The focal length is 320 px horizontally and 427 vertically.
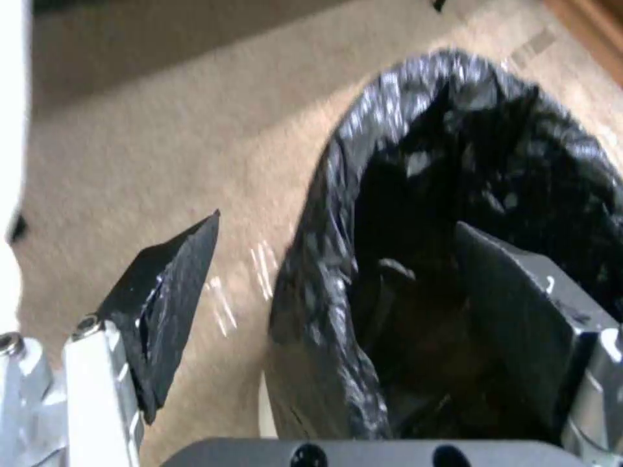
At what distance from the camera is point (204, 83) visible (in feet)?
1.61

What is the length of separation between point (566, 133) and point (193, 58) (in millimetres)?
486

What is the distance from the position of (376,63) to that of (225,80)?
324mm

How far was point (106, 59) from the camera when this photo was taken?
45.1 centimetres

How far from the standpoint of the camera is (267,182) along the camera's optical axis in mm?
465

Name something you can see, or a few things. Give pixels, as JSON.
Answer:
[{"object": "black bag", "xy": [455, 161]}]

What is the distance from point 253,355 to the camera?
37.1cm

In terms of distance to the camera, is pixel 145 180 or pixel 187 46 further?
pixel 187 46

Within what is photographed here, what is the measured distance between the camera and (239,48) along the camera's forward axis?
0.54 meters

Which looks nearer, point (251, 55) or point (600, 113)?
point (251, 55)

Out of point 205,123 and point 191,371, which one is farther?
point 205,123

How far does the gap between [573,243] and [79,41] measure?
0.61 meters

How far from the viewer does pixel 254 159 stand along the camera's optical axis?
472 mm

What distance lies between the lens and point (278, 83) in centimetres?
54.2

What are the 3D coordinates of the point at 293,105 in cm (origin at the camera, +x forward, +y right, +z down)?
(53.7, -2.9, -16.2)

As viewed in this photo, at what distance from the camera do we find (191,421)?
0.33 meters

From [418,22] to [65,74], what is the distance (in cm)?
73.0

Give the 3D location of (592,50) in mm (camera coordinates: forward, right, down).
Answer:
(1078, 965, -469)
